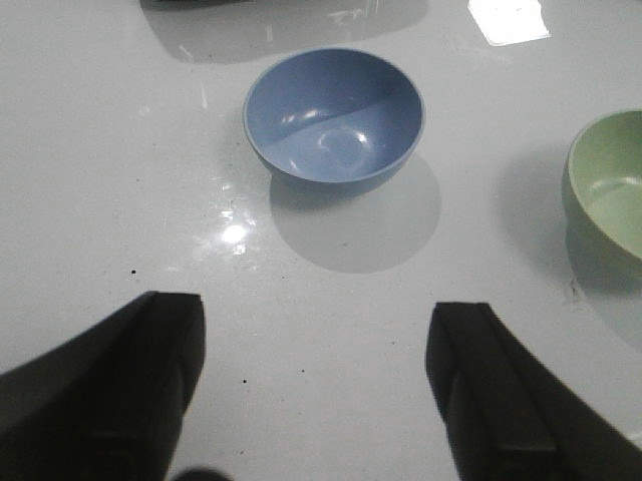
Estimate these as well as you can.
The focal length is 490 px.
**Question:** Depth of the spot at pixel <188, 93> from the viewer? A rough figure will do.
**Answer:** 452 millimetres

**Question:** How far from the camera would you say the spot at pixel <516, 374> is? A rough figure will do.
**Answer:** 86 millimetres

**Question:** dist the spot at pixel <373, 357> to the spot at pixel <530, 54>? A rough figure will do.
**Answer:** 329 millimetres

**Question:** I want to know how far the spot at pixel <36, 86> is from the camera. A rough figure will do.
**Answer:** 459 millimetres

